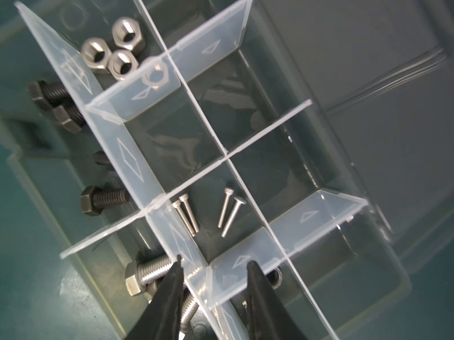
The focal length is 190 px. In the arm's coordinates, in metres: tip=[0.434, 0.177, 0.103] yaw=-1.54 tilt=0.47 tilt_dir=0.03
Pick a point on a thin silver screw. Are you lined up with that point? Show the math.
Thin silver screw: at (175, 204)
Spot straight below the gripper: (210, 221)
Error right in the picture ~ -0.030 m
Error up in the picture ~ 0.017 m
Picture right, in the arm's axes = (cos(yaw), sin(yaw)) = (cos(-1.54), sin(-1.54)) = (0.031, -1.000)
Picture up, in the arm's axes = (-sin(yaw), cos(yaw)) = (1.000, 0.031)
Move = error right * picture right + error up * picture up = -0.030 * (0.031, -1.000) + 0.017 * (1.000, 0.031) = (0.016, 0.031) m
Target = tip + move = (0.434, 0.177) + (0.016, 0.031) = (0.450, 0.208) m
Length of the move = sqrt(0.016**2 + 0.031**2) = 0.035 m
Lined up (within 0.02 m)? 0.035 >= 0.02, so no
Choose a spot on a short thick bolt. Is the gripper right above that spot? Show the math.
Short thick bolt: at (96, 199)
Spot straight below the gripper: (210, 221)
Error right in the picture ~ -0.097 m
Error up in the picture ~ 0.023 m
Picture right, in the arm's axes = (cos(yaw), sin(yaw)) = (cos(-1.54), sin(-1.54)) = (0.031, -1.000)
Picture up, in the arm's axes = (-sin(yaw), cos(yaw)) = (1.000, 0.031)
Move = error right * picture right + error up * picture up = -0.097 * (0.031, -1.000) + 0.023 * (1.000, 0.031) = (0.020, 0.098) m
Target = tip + move = (0.434, 0.177) + (0.020, 0.098) = (0.454, 0.275) m
Length of the move = sqrt(0.020**2 + 0.098**2) = 0.100 m
Lined up (within 0.02 m)? 0.100 >= 0.02, so no
